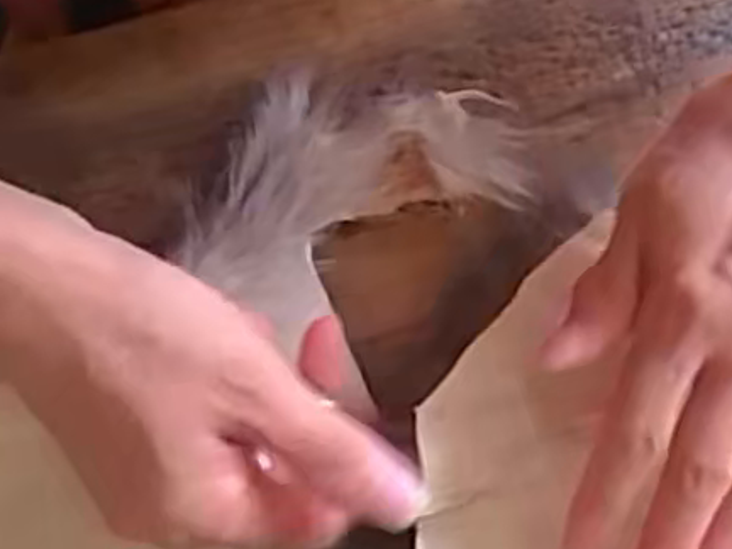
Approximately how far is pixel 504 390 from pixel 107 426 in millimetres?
121

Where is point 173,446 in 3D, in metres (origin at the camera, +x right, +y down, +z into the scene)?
(-0.049, 0.046, 0.304)

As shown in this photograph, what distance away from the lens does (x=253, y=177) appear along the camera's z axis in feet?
1.243

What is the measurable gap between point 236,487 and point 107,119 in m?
0.176

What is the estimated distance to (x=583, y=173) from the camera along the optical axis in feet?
1.219

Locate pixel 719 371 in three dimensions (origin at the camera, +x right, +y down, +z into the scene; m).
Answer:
(0.104, 0.029, 0.294)

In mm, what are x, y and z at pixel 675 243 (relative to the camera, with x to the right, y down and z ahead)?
(90, -9, 291)

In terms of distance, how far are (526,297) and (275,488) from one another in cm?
10.2

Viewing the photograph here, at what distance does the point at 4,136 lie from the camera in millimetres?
425

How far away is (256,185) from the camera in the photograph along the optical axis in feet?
1.238

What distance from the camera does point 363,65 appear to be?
41.2cm

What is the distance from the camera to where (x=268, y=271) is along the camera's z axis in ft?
1.252

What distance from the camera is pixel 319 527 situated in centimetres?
33.3

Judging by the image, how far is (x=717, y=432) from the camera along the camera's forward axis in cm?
29.6

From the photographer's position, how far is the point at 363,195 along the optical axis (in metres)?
0.388

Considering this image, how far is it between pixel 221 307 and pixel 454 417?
0.279ft
